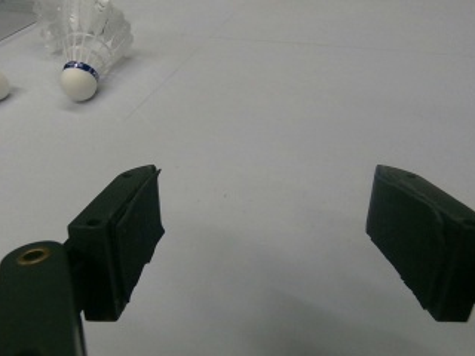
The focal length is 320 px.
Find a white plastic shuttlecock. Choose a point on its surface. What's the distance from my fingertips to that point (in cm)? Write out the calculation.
Where the fingertips would meet: pixel (263, 196), depth: about 11.2 cm
White plastic shuttlecock: pixel (91, 30), depth: about 24.8 cm
Ahead = object depth - fingertip depth = 24.8 - 11.2 = 13.6 cm
Right of the fingertips: about -12.2 cm
Down from the fingertips: about -12.1 cm
Straight-line distance = sqrt(ahead^2 + right^2 + down^2) = sqrt(13.6^2 + (-12.2)^2 + (-12.1)^2) = 21.9 cm
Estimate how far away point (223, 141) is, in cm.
19.8
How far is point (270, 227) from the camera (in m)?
0.152
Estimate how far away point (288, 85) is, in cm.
23.3
